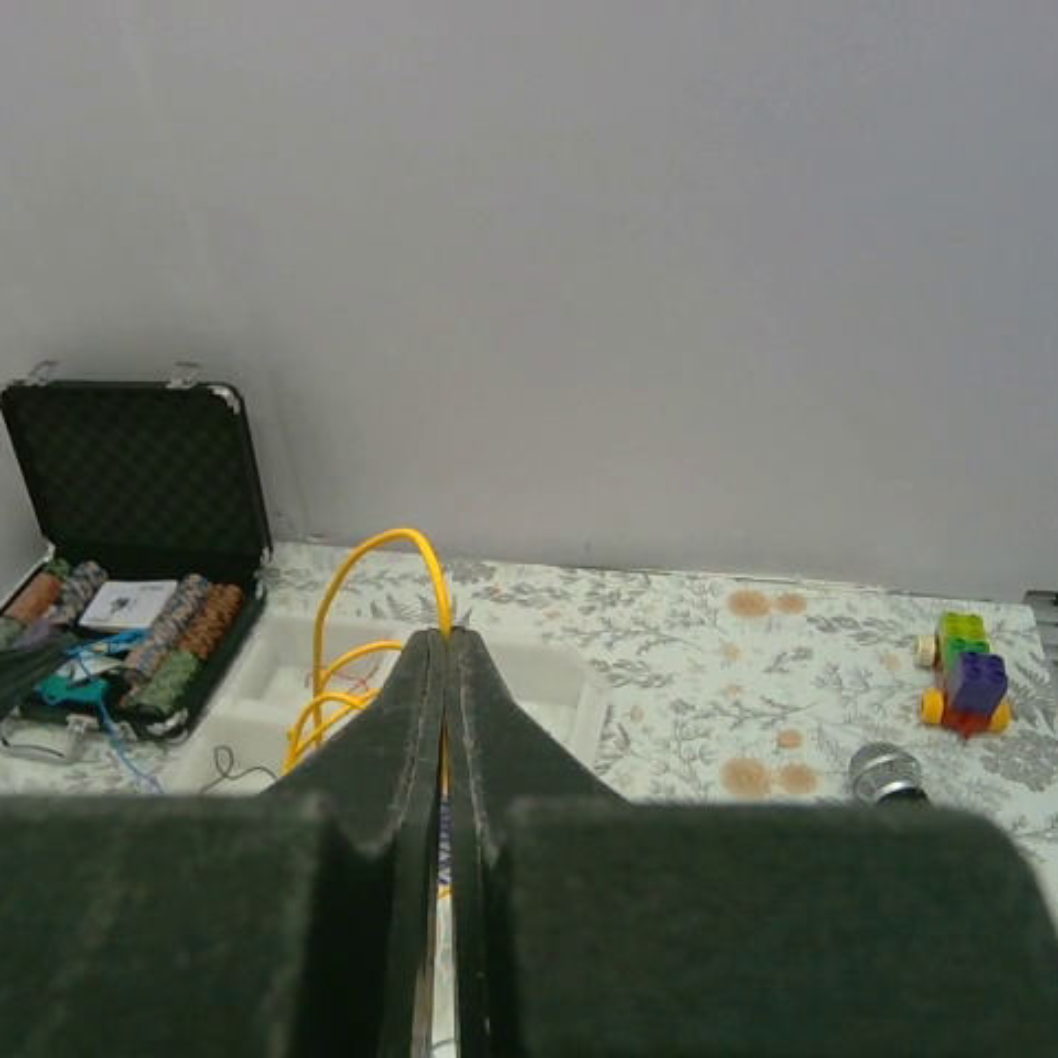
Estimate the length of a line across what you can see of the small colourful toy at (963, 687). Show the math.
Physical size ≈ 10.4 cm
Edges: (955, 614), (969, 737)
Size in the image = √((969 − 955)² + (737 − 614)²) = 124 px
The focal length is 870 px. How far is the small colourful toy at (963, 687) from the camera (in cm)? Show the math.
Distance = focal length × physical size ÷ size in the image = 870 × 10.4 ÷ 124 = 73.0 cm
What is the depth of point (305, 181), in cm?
75.4
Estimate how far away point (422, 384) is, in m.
0.857
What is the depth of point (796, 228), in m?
0.667
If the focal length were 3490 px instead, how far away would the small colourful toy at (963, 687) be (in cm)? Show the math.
Distance = focal length × physical size ÷ size in the image = 3490 × 10.4 ÷ 124 = 292.7 cm
